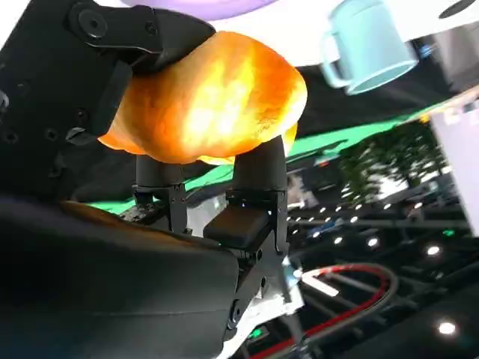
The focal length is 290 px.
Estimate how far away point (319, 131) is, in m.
0.810
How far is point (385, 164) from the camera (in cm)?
414.5
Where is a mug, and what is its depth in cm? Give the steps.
Position in the image: (367, 45)
Endpoints: (322, 65), (395, 25)
Size in pixels = √((395 − 322)² + (65 − 25)²) = 83 px
Actual size ≈ 8.7 cm
Depth = focal length × actual size / size in pixels = 290 × 8.7 / 83 = 30.4 cm
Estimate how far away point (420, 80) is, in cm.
91.0
